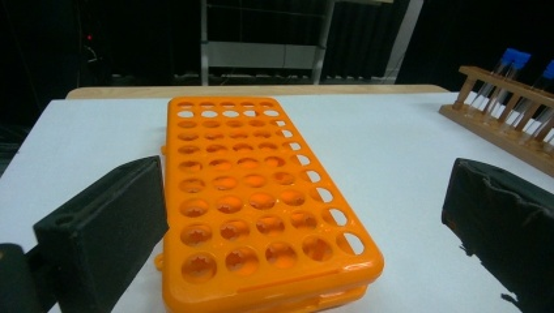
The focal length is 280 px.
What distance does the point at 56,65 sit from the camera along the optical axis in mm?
1178

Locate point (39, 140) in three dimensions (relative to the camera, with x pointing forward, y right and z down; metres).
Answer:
(0.302, -0.255, -0.018)

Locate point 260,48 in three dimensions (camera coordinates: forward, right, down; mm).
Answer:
(1779, -103, -680)

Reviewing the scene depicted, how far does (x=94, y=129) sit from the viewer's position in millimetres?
330

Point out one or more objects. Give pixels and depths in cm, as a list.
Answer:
- orange rack (255, 201): 20.0 cm

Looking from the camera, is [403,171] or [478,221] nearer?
[478,221]

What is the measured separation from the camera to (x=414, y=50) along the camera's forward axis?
4.811 ft

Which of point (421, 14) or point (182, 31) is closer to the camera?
point (421, 14)

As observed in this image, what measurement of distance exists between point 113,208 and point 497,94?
1.852 ft

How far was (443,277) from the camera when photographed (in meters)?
0.220

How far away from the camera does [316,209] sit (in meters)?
0.197

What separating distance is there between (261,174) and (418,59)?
1523 millimetres

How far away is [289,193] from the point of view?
0.685ft

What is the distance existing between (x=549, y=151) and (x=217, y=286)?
1.632 feet

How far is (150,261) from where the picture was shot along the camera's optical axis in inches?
7.93

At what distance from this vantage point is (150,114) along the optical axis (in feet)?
1.237

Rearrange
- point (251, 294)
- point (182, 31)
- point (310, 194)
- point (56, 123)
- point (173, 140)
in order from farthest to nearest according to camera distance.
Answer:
point (182, 31) → point (56, 123) → point (173, 140) → point (310, 194) → point (251, 294)

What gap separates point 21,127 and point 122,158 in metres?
1.269
